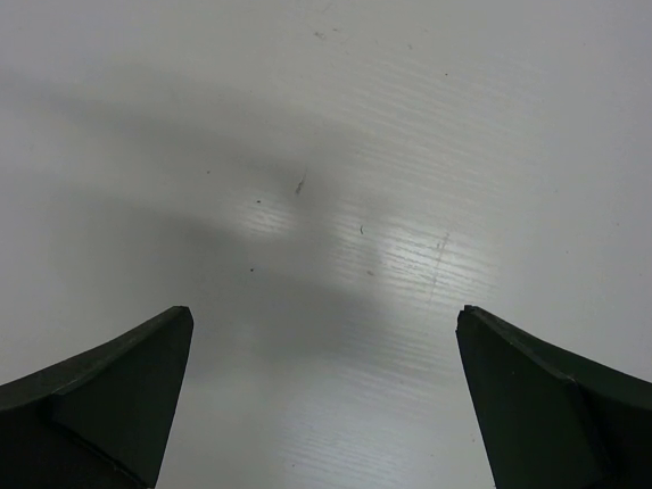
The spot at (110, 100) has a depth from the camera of 22 centimeters.
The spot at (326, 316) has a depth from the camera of 23 centimeters.
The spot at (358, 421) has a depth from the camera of 24 centimeters.
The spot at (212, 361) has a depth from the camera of 23 centimeters.
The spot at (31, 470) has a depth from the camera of 7 centimeters.
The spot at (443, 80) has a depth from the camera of 23 centimeters.
